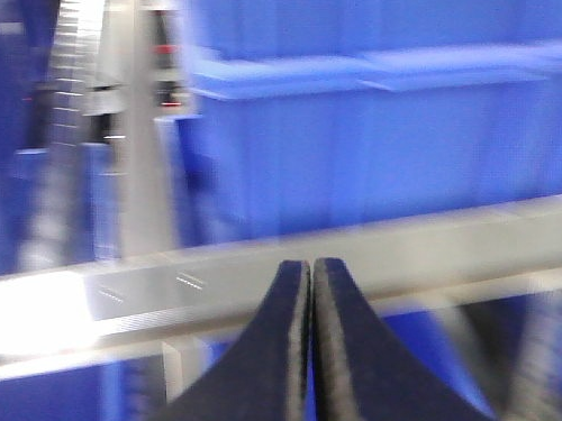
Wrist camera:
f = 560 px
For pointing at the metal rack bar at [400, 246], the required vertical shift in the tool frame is down.
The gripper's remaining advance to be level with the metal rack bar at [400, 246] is 13.5 in.
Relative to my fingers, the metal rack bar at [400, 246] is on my right.
